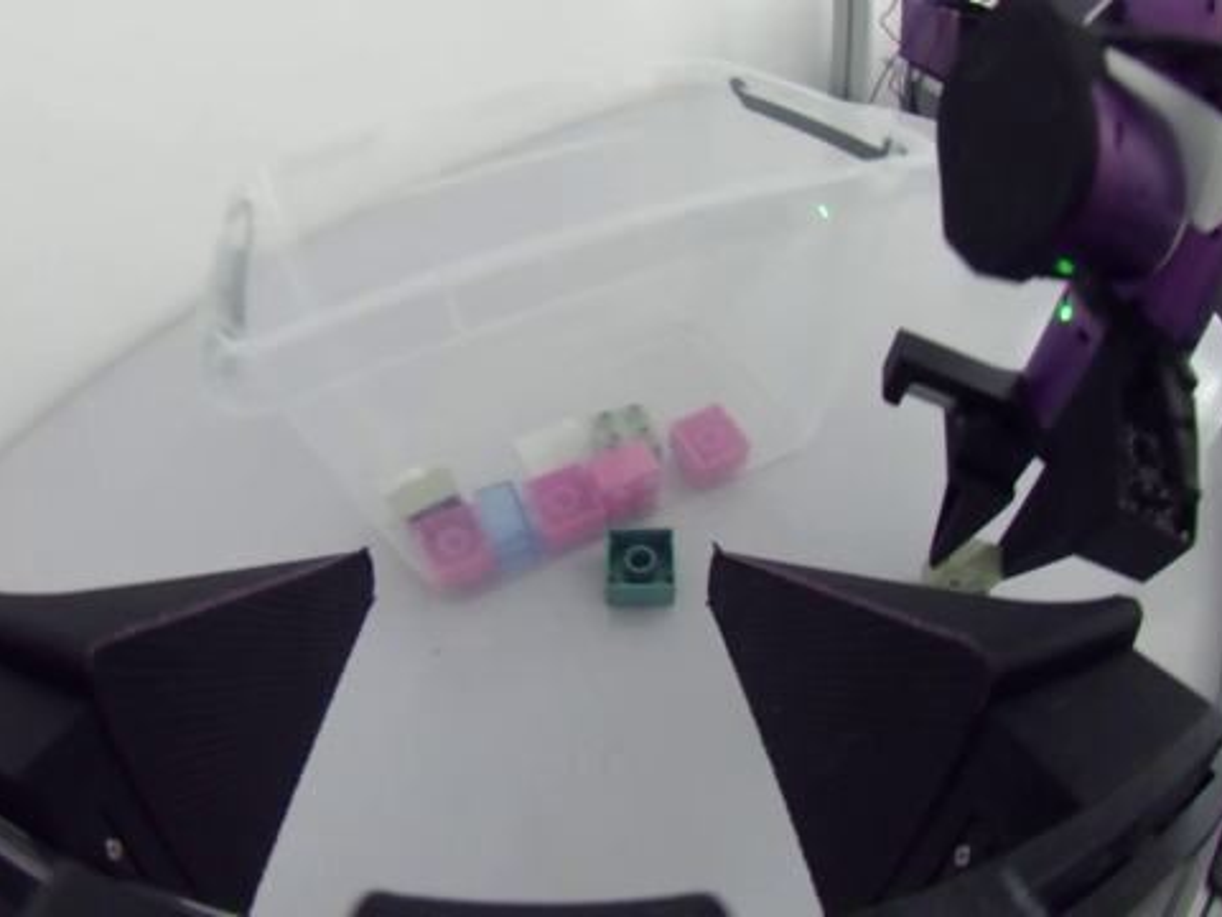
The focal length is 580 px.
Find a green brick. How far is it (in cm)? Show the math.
Position in the image: (640, 584)
Edges: (607, 568), (673, 568)
Apparent span = 673 - 607 = 66 px
Real span ≈ 3.1 cm
Depth = focal length × real span / apparent span = 580 × 3.1 / 66 = 27.2 cm
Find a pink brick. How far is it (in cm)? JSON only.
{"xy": [706, 436], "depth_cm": 26.6}
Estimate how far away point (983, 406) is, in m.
0.156
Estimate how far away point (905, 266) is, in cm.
42.3
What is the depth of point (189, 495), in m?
0.342
